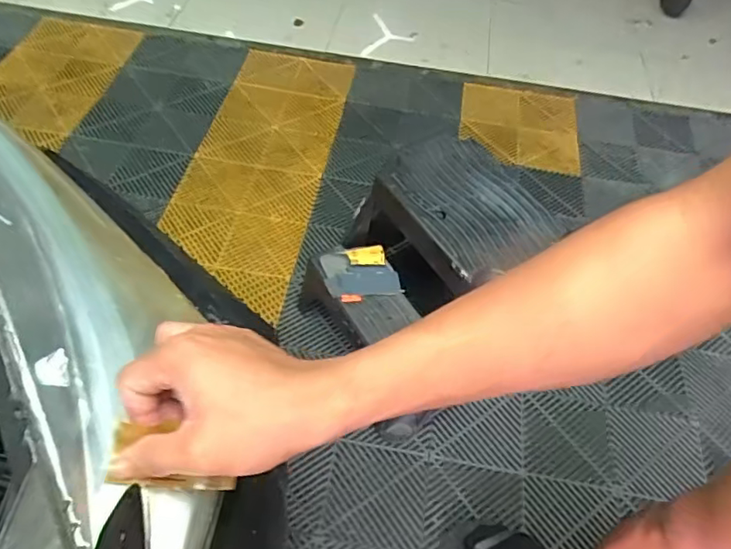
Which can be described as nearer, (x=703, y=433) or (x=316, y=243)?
(x=703, y=433)

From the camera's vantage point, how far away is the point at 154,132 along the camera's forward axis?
5.898ft

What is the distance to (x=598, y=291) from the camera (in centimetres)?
32.1

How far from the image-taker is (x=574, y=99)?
6.648ft

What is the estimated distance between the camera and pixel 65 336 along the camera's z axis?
399mm

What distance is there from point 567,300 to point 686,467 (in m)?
1.19

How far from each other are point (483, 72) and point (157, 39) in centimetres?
128.2

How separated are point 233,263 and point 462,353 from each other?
4.094ft

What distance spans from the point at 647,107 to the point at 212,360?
2.14 meters

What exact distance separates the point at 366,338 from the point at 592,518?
59.0 cm

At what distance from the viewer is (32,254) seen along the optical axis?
443 millimetres

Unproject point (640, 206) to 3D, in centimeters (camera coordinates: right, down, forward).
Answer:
(16.0, -3.9, 33.1)

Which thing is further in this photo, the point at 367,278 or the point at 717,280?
the point at 367,278

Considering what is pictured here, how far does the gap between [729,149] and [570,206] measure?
0.64 meters

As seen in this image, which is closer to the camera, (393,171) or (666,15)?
(393,171)

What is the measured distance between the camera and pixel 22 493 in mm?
307

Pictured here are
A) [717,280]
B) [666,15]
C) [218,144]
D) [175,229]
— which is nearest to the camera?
[717,280]

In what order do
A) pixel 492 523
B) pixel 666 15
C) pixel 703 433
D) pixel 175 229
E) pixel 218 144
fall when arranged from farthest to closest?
pixel 666 15
pixel 218 144
pixel 175 229
pixel 703 433
pixel 492 523

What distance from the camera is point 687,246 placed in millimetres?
307

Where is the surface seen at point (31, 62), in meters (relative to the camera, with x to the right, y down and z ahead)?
(-1.110, -0.704, 1.889)

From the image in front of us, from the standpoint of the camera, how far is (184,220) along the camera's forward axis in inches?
61.75

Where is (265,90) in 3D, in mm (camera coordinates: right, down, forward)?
(-341, -629, 1946)

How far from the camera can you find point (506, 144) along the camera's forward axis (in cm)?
186.4
